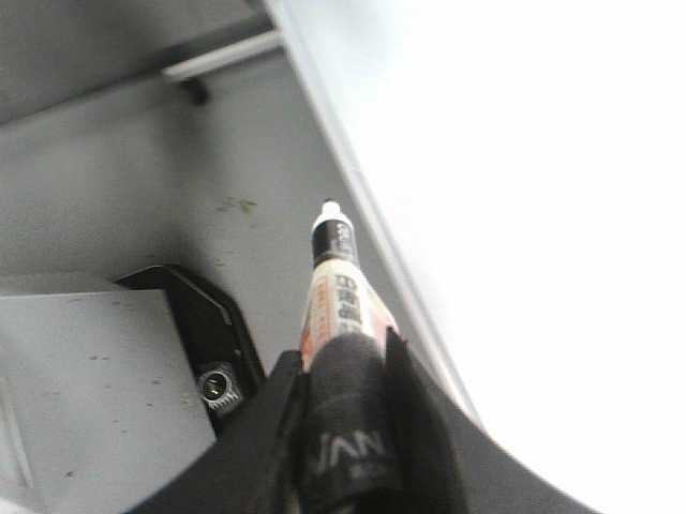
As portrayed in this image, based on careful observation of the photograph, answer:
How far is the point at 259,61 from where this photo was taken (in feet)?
4.078

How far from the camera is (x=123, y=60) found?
114.2 cm

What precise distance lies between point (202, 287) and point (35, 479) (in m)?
0.627

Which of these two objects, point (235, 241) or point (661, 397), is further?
point (235, 241)

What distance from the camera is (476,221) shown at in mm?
359

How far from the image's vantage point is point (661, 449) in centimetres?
29.2

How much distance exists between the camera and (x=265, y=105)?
3.994ft

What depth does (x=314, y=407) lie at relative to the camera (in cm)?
8.8

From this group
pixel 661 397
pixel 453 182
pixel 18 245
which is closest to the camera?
pixel 661 397

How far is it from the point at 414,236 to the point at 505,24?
0.516ft

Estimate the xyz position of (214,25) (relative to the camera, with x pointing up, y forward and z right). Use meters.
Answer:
(0.462, 1.117, -0.262)

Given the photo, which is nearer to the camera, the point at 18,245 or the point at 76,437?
the point at 76,437

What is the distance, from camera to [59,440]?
544 mm

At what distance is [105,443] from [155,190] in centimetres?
67.3

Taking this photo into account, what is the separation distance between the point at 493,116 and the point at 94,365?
548 millimetres

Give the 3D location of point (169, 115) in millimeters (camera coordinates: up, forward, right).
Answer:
(296, 1210, -387)

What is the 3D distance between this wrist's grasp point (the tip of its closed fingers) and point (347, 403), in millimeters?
29

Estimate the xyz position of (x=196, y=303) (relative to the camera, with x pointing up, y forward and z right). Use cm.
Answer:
(-10.9, 98.5, -26.6)

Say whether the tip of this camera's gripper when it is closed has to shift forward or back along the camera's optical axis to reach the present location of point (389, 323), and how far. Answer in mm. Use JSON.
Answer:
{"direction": "forward", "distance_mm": 25}

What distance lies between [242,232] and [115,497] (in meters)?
0.638

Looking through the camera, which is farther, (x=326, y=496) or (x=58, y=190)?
(x=58, y=190)

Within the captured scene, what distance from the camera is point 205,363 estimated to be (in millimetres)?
918

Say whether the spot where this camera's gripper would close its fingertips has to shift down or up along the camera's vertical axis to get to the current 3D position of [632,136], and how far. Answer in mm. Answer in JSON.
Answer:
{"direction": "up", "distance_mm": 88}

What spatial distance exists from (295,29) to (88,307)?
445 mm

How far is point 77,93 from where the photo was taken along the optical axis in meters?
1.200

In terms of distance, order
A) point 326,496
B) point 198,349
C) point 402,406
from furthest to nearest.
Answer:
point 198,349, point 402,406, point 326,496

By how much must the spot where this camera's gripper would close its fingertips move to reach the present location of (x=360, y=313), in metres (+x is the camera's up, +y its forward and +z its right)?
(0.015, 0.015, 0.002)
